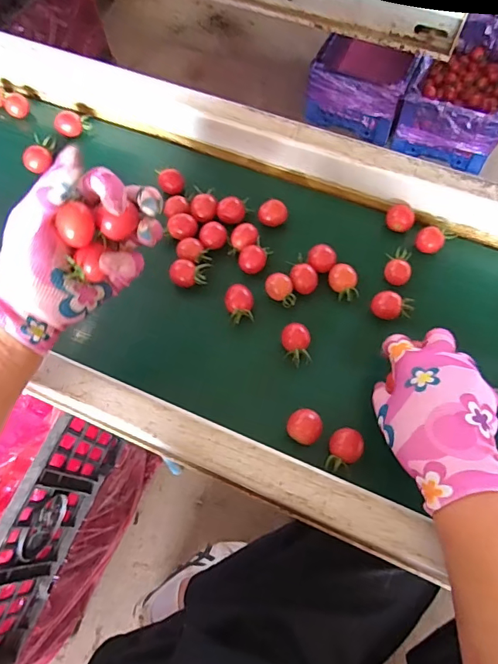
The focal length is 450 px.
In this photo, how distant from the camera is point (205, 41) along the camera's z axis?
145.2 centimetres

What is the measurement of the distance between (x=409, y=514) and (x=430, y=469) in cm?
4.7

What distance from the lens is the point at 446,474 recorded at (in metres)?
0.303

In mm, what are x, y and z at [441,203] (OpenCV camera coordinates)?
(203, -135, 479)

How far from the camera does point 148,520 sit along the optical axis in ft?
2.864

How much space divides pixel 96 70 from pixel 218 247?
0.944 ft

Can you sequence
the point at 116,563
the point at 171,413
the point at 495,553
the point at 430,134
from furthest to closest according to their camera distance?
the point at 430,134, the point at 116,563, the point at 171,413, the point at 495,553

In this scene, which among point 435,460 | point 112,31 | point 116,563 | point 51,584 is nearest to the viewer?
point 435,460

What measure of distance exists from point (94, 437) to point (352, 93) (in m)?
1.024

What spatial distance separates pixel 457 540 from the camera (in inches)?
11.47

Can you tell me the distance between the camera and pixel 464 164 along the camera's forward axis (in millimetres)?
1178

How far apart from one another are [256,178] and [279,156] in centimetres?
6.7

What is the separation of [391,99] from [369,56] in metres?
0.332

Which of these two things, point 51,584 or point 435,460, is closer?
point 435,460

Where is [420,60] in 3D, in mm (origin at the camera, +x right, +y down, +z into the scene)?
(421, -664, 1112)

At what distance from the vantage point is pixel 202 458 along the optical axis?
0.353 meters

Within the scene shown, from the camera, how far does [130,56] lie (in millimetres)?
1413

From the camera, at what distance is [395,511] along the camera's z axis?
1.102 feet

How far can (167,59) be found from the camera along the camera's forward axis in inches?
55.87

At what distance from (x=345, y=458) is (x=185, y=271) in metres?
0.237

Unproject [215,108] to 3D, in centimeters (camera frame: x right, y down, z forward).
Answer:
(-3.8, -25.6, 51.8)

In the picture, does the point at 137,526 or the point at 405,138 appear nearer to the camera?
the point at 137,526

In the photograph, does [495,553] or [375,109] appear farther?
[375,109]
